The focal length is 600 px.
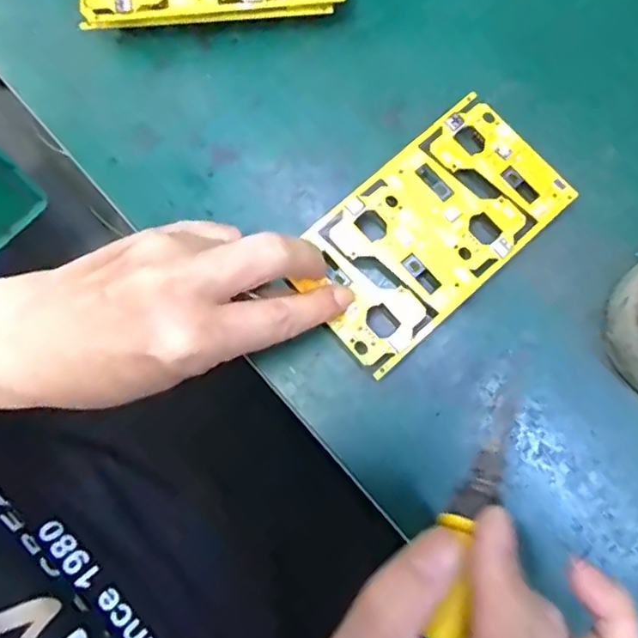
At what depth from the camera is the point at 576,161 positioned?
0.309 metres

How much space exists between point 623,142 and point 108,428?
0.331 m

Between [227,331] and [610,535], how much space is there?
0.683ft

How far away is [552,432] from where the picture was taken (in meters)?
0.299

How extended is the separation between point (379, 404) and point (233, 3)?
0.751 ft

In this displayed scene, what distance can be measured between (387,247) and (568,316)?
101 mm

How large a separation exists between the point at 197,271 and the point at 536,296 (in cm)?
17.3

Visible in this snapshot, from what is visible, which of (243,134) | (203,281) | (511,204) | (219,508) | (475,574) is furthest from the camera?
(219,508)

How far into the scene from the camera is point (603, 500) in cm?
29.2

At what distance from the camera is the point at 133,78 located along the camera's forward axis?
0.348 metres

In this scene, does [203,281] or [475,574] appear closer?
[475,574]

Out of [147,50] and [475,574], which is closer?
[475,574]

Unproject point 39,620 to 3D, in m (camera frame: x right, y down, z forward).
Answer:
(-0.107, 0.116, 0.270)

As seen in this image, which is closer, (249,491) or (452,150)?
(452,150)

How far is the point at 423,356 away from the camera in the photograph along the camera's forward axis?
31.2 centimetres

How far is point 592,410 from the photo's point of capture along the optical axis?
0.975 feet

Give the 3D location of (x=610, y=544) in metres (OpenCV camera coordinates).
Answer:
(0.142, 0.108, 0.289)

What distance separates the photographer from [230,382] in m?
0.382

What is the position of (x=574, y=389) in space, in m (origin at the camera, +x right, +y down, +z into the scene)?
(0.131, 0.036, 0.299)

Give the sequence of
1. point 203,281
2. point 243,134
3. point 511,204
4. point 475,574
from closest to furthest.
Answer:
point 475,574 < point 203,281 < point 511,204 < point 243,134

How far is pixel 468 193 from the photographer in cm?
29.7

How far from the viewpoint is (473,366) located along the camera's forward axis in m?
0.307

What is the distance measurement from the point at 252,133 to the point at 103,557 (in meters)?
0.228
